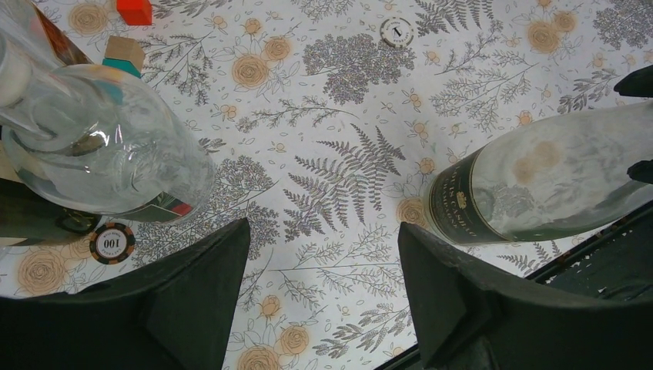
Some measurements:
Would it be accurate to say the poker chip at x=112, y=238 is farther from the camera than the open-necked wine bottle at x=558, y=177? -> yes
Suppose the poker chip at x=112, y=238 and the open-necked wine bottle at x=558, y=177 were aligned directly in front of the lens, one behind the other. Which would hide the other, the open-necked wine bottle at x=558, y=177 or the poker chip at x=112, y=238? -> the open-necked wine bottle
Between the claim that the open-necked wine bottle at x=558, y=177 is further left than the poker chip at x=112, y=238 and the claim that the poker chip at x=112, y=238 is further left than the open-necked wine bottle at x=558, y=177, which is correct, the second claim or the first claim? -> the second claim
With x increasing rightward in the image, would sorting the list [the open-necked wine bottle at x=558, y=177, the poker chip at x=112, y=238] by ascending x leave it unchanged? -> no
